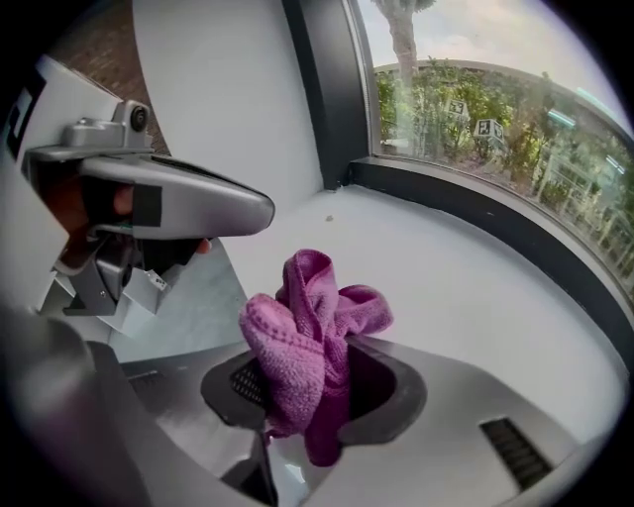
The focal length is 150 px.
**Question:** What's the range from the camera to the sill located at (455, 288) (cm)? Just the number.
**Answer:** 11.7

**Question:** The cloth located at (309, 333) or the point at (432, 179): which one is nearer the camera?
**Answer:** cloth located at (309, 333)

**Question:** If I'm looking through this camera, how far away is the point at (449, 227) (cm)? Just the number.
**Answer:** 17.2

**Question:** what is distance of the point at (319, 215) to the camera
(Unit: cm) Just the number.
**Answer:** 25.4

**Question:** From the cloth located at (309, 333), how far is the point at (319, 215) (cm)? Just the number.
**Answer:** 21.3

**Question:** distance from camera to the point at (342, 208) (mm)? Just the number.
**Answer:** 255

